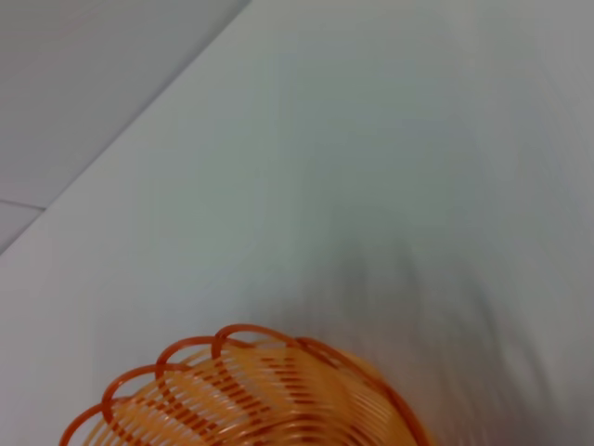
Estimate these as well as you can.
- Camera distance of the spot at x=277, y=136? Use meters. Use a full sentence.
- From where the picture was taken, the spot at x=277, y=136 is about 0.302 m away.
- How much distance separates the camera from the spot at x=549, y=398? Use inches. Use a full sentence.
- The spot at x=549, y=398 sits 7.2 in from the camera.
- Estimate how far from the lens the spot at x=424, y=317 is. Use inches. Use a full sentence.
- The spot at x=424, y=317 appears at a camera distance of 8.6 in.
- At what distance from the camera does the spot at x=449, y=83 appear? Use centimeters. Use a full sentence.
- From the viewpoint of this photo, the spot at x=449, y=83 is 22.9 cm away.
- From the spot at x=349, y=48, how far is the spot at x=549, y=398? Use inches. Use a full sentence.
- The actual distance between the spot at x=349, y=48 and the spot at x=549, y=398 is close to 7.0 in.
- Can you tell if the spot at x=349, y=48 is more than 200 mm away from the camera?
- yes
